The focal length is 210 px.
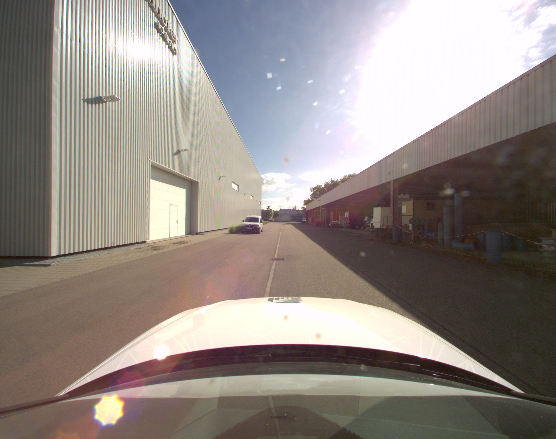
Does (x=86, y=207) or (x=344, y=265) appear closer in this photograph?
(x=344, y=265)

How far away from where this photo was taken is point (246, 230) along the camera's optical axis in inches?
790

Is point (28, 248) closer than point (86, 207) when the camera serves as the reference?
Yes

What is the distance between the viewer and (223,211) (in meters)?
24.7

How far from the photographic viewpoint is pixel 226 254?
883 cm

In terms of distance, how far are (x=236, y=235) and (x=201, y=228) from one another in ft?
10.3

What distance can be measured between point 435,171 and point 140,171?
17.5 m

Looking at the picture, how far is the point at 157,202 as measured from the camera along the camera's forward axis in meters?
12.9

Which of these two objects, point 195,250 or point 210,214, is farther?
point 210,214

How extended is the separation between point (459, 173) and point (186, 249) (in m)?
20.6

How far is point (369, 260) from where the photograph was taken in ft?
23.6

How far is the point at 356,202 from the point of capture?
44720mm

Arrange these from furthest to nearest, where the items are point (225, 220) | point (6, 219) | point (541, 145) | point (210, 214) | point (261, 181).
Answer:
point (261, 181), point (225, 220), point (210, 214), point (541, 145), point (6, 219)

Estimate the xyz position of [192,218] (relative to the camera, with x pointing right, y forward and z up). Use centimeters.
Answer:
(-753, 1747, 0)

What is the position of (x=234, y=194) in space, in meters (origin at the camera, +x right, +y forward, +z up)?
(-6.87, 30.34, 3.40)

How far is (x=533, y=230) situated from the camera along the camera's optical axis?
920cm

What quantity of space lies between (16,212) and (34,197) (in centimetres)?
77

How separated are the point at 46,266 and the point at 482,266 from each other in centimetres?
1251

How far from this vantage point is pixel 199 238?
14.3 metres

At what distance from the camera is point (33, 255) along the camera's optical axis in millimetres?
6506

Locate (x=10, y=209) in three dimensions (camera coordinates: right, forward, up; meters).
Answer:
(-8.51, 6.51, 0.28)

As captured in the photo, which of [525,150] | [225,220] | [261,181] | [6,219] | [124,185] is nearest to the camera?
[6,219]

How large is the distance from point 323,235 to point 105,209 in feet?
49.1
